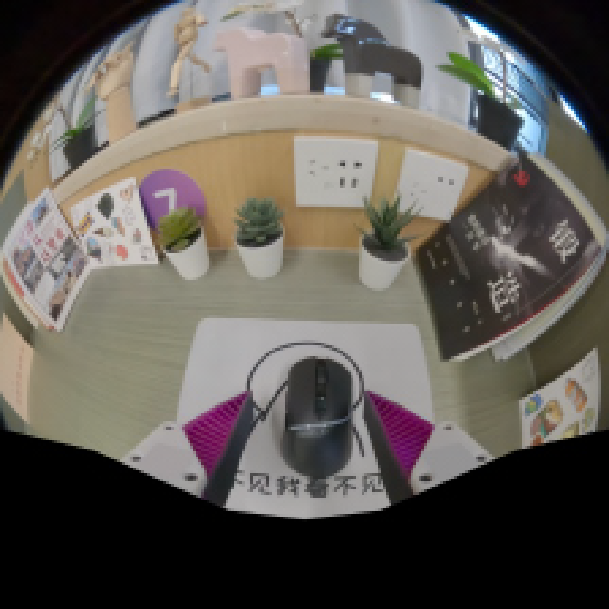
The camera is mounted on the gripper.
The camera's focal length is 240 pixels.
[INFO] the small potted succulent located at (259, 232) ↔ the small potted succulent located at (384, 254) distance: 14.1cm
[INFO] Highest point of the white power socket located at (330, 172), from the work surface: 15.6cm
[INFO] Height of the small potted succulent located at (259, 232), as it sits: 9.5cm
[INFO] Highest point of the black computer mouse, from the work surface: 4.5cm
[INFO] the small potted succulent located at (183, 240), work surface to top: 8.8cm
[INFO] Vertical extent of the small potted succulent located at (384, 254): 10.0cm
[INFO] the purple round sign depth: 24.4cm
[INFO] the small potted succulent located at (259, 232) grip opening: 5.0cm
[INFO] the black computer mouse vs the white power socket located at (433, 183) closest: the black computer mouse
